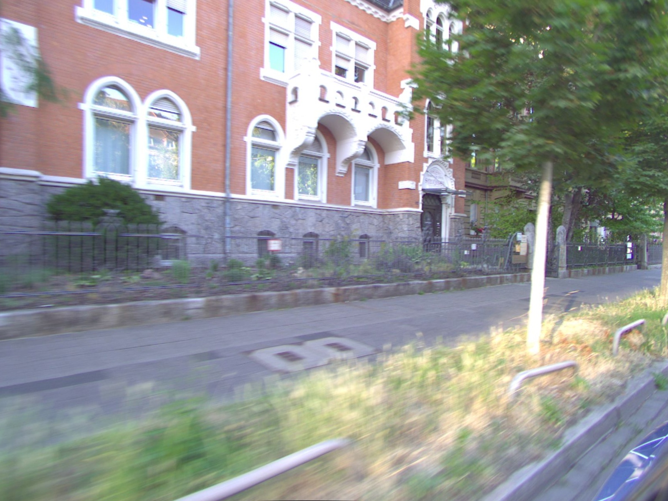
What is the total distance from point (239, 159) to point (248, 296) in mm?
7567

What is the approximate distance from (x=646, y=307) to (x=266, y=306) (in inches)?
311

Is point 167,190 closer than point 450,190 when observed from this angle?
Yes

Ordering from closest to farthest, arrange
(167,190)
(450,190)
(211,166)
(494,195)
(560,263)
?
(167,190) → (211,166) → (560,263) → (450,190) → (494,195)

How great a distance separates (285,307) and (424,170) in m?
12.4

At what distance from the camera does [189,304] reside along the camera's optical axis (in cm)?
623

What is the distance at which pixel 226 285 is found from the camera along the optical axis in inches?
309

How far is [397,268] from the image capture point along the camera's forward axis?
11755mm

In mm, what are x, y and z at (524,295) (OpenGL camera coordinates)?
(4723, -1084, -10594)

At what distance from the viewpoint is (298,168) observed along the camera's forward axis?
50.1ft

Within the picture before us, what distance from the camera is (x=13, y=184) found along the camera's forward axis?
8.83 metres

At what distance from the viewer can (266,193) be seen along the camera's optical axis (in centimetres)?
1439

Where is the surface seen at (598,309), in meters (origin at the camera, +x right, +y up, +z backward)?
(5.45, -1.17, -8.90)

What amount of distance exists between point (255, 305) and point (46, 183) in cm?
679

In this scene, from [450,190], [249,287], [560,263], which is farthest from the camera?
[450,190]

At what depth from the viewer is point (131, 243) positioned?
8860 millimetres

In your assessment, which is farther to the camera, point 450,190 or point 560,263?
point 450,190

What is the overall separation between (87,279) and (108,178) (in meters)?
5.04

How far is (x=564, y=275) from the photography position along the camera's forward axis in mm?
16331

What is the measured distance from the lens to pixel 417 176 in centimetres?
1775

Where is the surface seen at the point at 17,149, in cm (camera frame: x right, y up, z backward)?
(-706, 218, -885)

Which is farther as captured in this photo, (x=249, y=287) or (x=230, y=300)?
(x=249, y=287)

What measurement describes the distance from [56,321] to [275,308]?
3345mm
